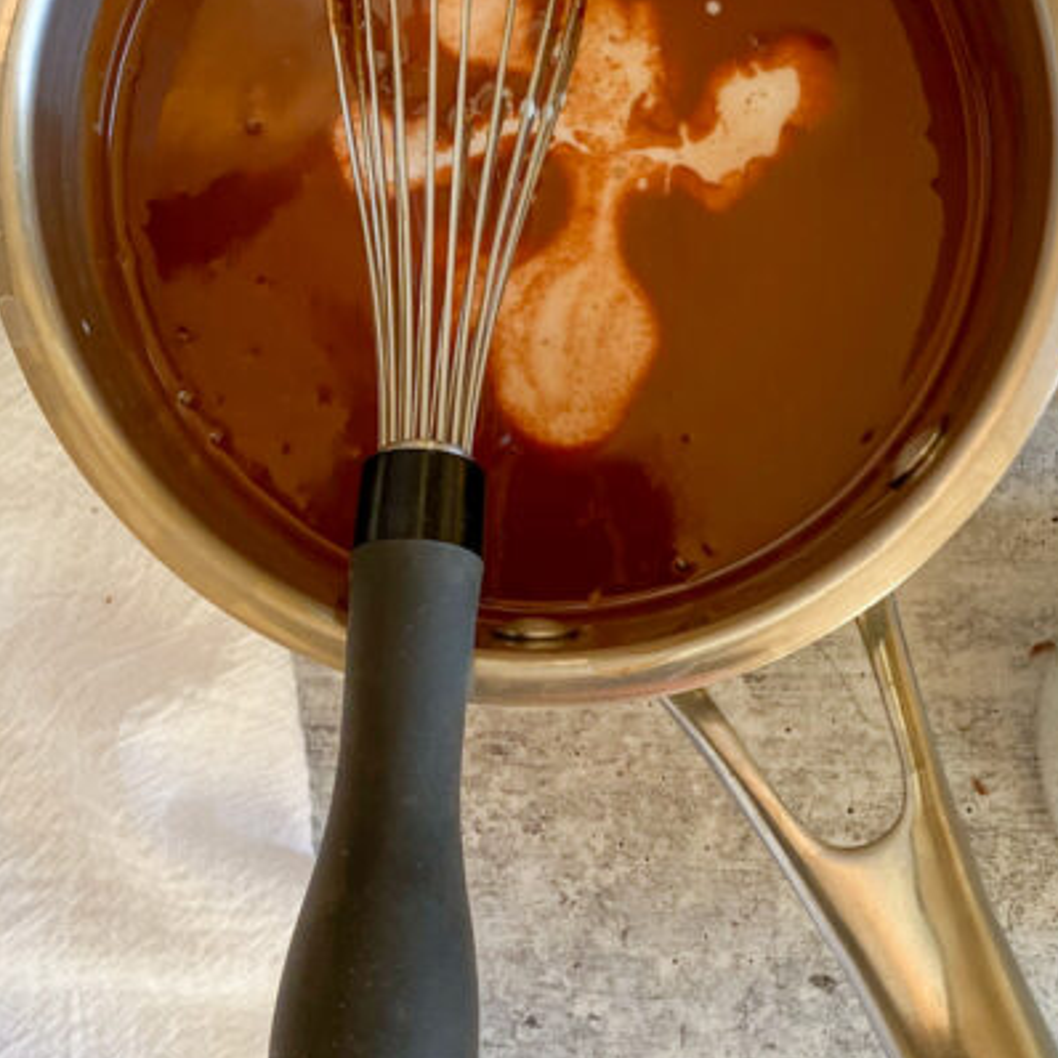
Q1. Quick one: depth of the gray whisk handle @ (384, 907) (millimetres)?
A1. about 330 mm

Q2. Say the depth of the whisk wire loop @ (450, 62). Use millimetres.
A2. about 422 mm

Q3. Depth check: which is nearer the camera, the spot at pixel (200, 1016) or the spot at pixel (671, 33)?
A3. the spot at pixel (671, 33)

Q4. What's the distance from my viewpoint to the melted chocolate mixture @ (708, 259) (millimetres)?
A4. about 418 mm

Q5. Which sits further from the lens, the spot at pixel (142, 22) or the spot at pixel (634, 761)?
A5. the spot at pixel (634, 761)

Q6. How far is the spot at pixel (200, 1016) located from the whisk wire loop @ (450, 62) (millimetres)?
A6. about 182 mm

